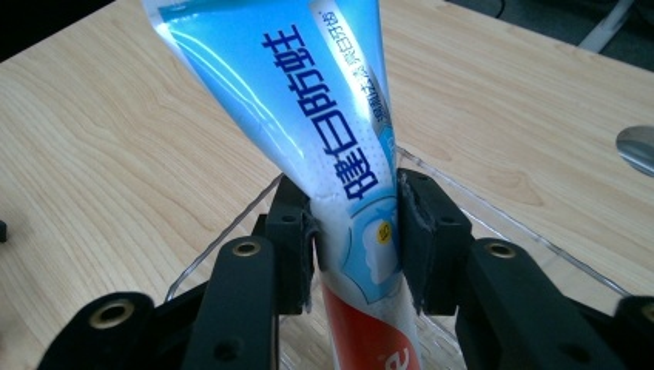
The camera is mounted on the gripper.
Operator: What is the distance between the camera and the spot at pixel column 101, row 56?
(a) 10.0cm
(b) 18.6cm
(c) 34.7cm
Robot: (c) 34.7cm
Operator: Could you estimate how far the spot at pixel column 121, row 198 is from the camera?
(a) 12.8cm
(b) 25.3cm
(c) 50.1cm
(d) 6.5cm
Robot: (b) 25.3cm
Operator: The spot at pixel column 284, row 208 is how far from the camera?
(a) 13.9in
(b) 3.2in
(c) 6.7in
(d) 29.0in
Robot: (b) 3.2in
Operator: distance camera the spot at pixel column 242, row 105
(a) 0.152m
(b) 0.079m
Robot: (b) 0.079m
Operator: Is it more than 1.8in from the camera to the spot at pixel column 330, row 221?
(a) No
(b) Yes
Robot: (b) Yes
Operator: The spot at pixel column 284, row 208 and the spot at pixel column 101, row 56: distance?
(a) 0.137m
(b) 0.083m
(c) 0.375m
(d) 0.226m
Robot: (c) 0.375m
